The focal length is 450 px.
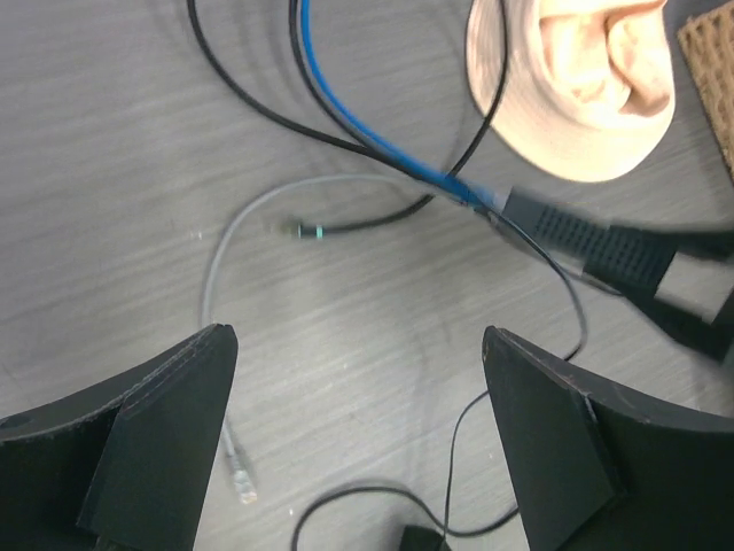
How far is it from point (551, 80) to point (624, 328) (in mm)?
287

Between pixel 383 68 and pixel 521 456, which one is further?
pixel 383 68

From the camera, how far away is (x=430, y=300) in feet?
1.449

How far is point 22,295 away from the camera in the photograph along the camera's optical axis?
344 mm

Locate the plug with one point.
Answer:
(476, 195)

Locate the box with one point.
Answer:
(420, 538)

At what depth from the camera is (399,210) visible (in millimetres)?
432

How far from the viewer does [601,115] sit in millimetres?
444

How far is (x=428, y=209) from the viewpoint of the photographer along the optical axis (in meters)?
0.441

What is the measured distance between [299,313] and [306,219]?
0.085 m

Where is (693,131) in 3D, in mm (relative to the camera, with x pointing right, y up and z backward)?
(394, 178, -539)

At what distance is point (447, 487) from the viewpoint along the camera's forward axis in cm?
44.7

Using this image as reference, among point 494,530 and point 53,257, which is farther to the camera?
point 494,530

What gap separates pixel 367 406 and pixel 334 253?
14.7 cm

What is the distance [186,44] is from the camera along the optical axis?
378 mm

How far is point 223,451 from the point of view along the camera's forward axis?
0.386 meters

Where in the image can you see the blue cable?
(367, 127)

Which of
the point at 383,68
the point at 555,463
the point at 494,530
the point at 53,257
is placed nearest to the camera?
the point at 555,463

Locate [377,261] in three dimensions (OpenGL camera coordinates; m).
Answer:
(0.009, 0.016, -0.427)

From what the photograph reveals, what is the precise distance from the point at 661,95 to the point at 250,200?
0.440m
